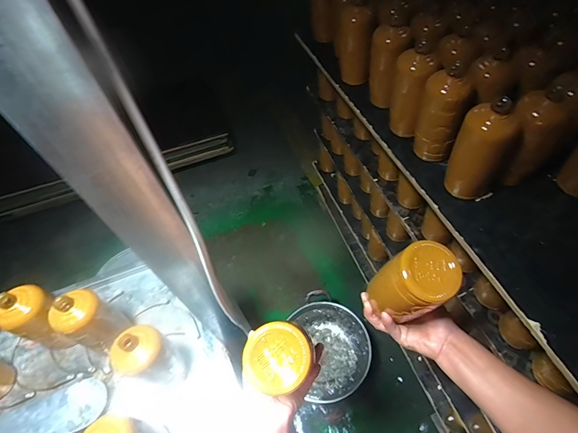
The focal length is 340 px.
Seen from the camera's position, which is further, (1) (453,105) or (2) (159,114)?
(2) (159,114)

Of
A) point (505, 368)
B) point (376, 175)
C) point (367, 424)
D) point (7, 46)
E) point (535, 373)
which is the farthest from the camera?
point (367, 424)

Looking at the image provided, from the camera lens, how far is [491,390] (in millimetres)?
399

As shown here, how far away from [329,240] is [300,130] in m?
0.548

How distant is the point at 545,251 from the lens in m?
0.555

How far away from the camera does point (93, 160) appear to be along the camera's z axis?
0.267 m

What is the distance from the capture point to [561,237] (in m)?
0.560

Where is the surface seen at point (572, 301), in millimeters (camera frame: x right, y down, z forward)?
(441, 133, 483)

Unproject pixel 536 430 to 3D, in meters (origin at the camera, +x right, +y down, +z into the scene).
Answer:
(0.282, 0.243, 0.358)

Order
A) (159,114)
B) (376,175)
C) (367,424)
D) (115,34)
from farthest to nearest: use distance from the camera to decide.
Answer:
(159,114) → (115,34) → (367,424) → (376,175)

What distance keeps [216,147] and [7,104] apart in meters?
1.719

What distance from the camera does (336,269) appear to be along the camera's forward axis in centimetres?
151.6

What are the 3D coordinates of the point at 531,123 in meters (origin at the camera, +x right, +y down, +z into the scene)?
(0.405, -0.155, 0.524)

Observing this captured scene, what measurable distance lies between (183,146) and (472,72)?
152.0cm

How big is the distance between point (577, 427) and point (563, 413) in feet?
0.054

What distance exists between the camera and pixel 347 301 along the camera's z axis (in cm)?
145.9

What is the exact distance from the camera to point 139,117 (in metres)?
0.258

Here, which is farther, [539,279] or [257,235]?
[257,235]

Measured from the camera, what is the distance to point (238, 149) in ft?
6.244

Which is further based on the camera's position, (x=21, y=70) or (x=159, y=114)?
(x=159, y=114)

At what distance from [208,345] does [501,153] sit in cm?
69.3

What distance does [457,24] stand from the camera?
71.5 centimetres

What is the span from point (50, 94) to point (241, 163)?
173.9 centimetres
